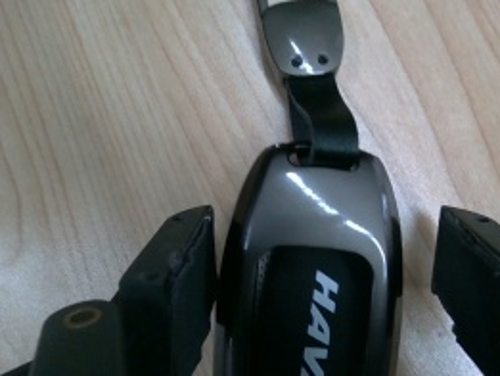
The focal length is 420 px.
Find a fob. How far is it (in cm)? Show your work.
Position in the image: (309, 296)
Opposite edges: (221, 291), (400, 298)
Apparent span = √((400 − 221)² + (298 − 291)²) = 179 px
Physical span ≈ 3.7 cm
Distance from the camera = focal length × physical span ÷ apparent span = 420 × 3.7 ÷ 179 = 8.7 cm
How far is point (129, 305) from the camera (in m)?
0.065
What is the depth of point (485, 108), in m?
0.113
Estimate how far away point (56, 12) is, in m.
0.113
